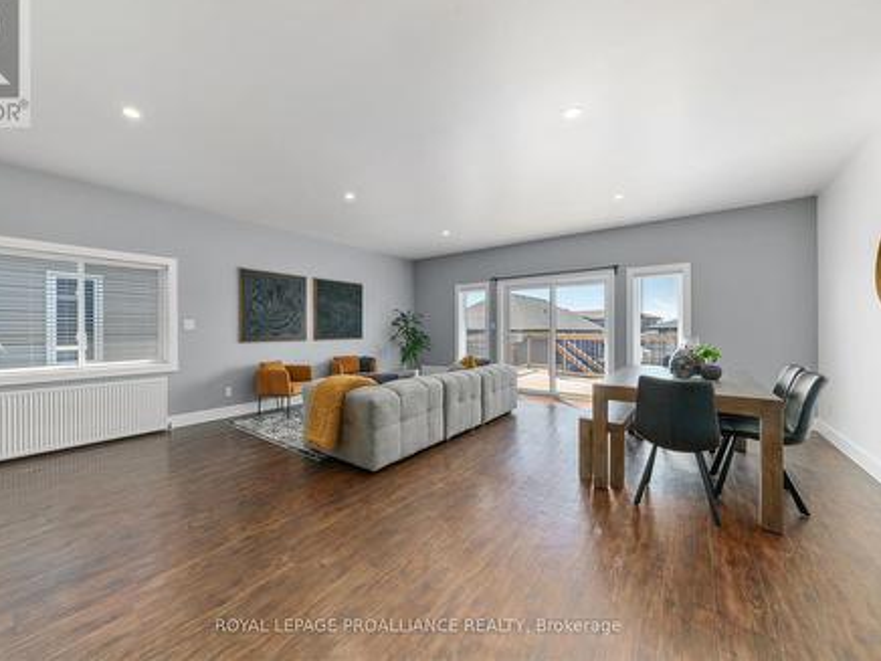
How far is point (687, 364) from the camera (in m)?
2.897
